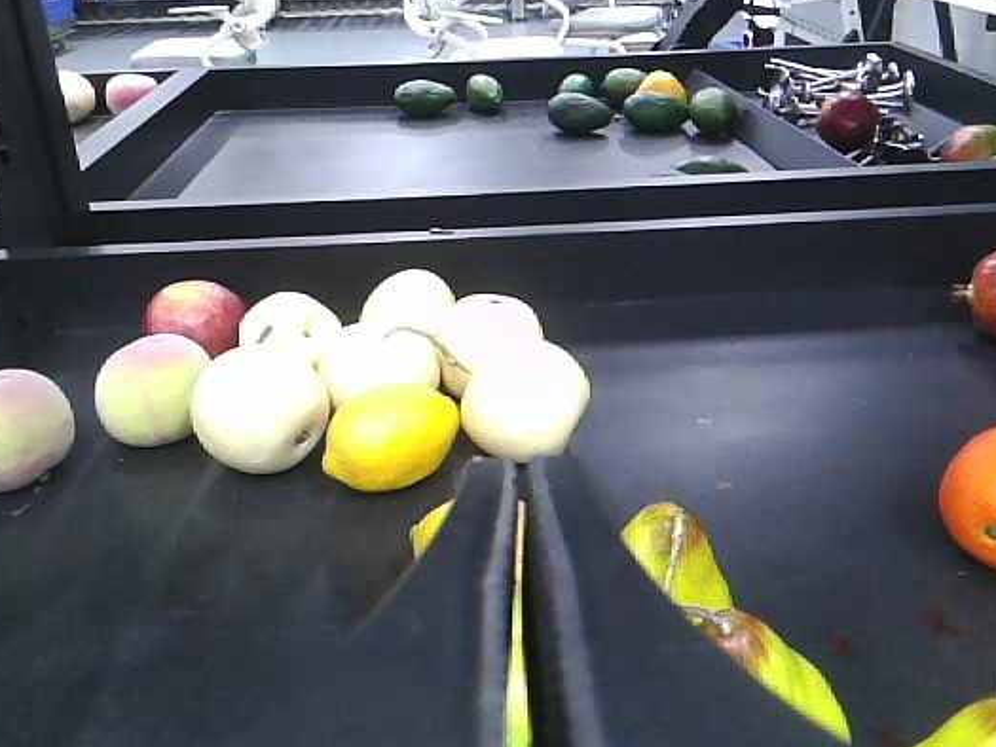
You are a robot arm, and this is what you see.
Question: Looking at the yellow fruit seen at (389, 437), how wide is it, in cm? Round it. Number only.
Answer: 8

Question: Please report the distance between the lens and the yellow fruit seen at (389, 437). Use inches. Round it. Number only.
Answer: 23

